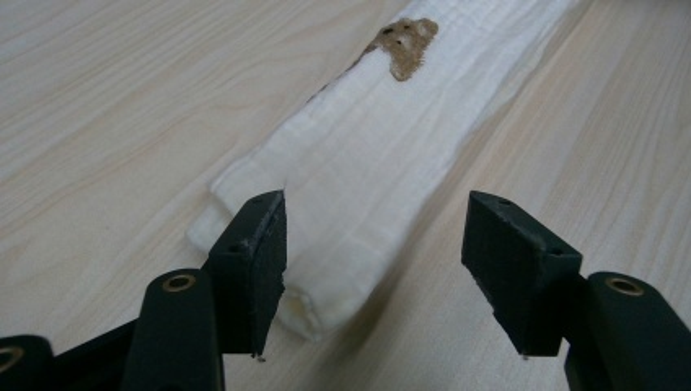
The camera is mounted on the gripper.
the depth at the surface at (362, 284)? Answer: About 12.8 cm.
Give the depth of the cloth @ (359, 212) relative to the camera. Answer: About 13.1 cm.
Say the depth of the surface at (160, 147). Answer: About 15.6 cm.
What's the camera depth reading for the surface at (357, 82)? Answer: About 17.0 cm.
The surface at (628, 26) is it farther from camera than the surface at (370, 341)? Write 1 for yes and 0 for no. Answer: 1
